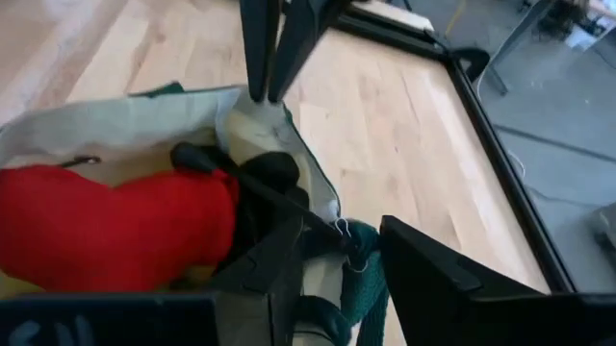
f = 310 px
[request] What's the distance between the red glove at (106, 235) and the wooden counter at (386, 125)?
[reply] Approximately 14.8 inches.
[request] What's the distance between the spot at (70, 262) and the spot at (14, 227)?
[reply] Approximately 0.9 inches.
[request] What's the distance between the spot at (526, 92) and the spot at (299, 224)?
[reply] Approximately 132.0 inches.
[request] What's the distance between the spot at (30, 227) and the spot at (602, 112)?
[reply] Approximately 169.0 inches.
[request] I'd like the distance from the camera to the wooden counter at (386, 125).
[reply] Approximately 17.1 inches.
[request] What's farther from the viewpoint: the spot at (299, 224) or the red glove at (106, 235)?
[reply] The red glove at (106, 235).
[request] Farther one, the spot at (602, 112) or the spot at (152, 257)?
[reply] The spot at (602, 112).
